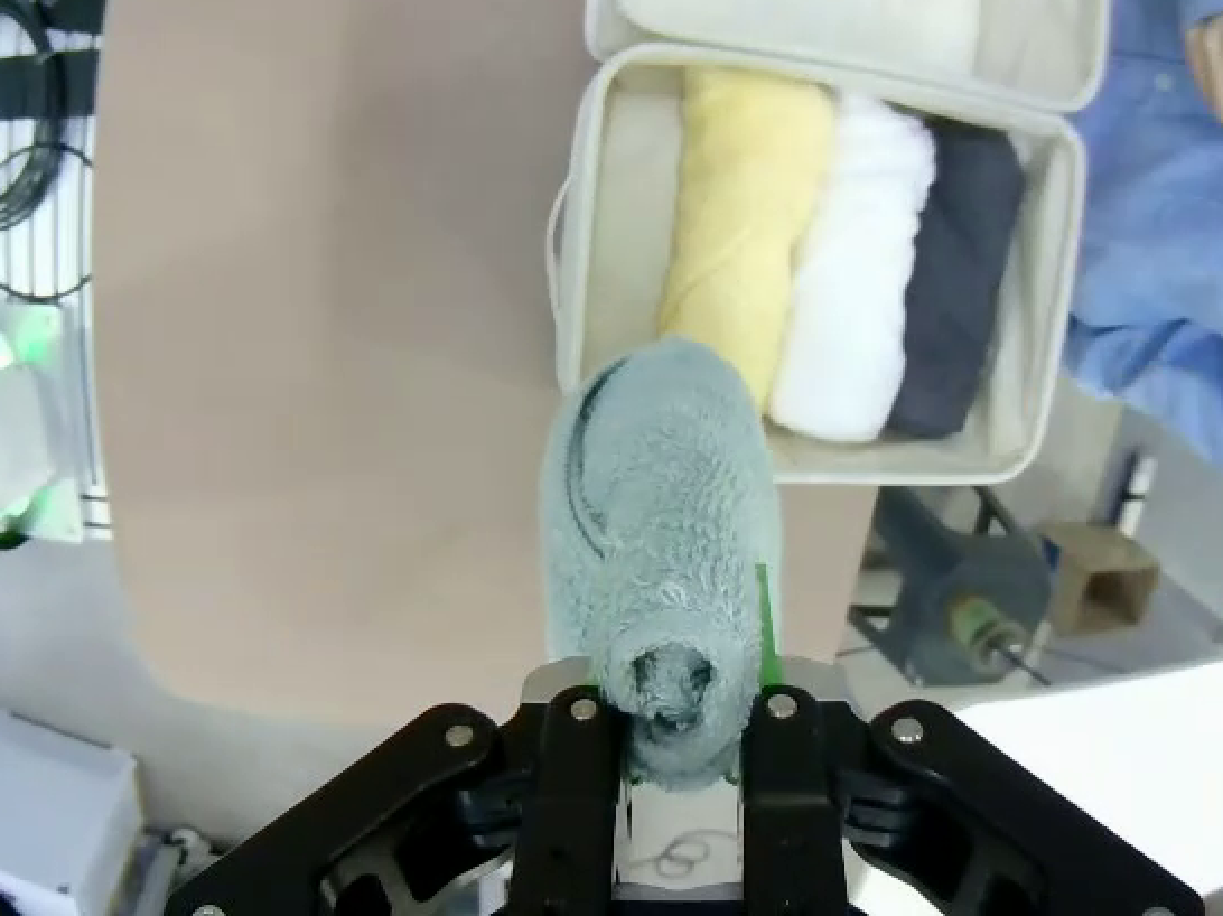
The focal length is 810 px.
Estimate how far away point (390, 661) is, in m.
0.598
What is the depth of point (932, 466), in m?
0.466
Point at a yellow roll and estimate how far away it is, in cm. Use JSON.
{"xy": [758, 131], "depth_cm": 43.4}
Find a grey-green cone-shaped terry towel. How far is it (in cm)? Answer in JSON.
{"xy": [657, 484], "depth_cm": 15.4}
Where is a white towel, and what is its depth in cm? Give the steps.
Location: (841, 368)
Opposite edges: (797, 259), (907, 280)
Apparent span = √((907 − 797)² + (280 − 259)²) = 112 px
True span ≈ 6.8 cm
Distance = focal length × true span ÷ apparent span = 810 × 6.8 ÷ 112 = 49.2 cm
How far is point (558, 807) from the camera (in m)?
0.085
